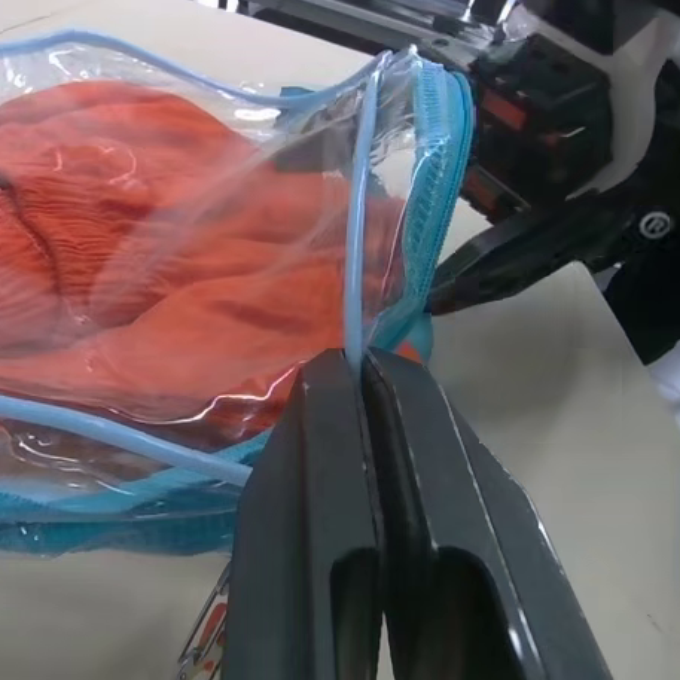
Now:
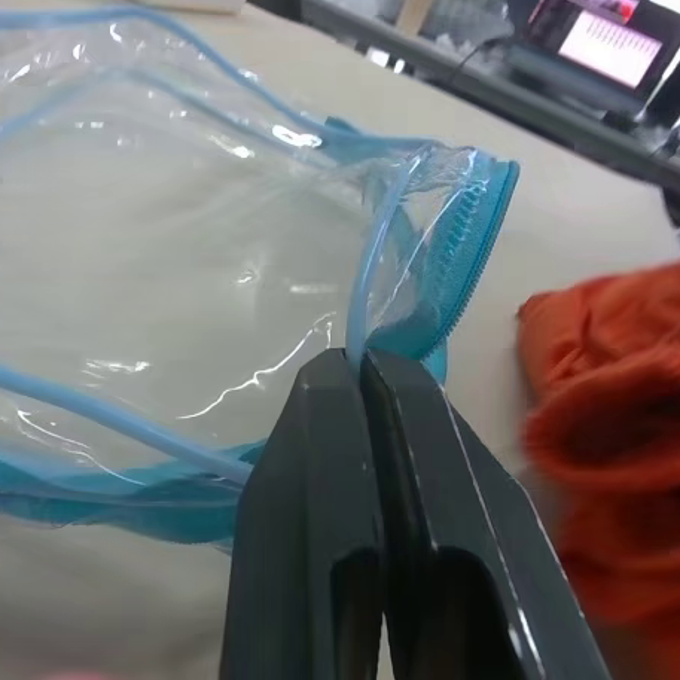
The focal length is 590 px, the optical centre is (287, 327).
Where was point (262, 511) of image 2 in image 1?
on the gripper
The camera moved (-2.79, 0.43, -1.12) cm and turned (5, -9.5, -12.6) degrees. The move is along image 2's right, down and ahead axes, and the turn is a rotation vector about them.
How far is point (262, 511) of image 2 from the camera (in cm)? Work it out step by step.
Same point in image 1: it moves with the camera, so can't triangulate
Depth by eye: about 6.3 cm
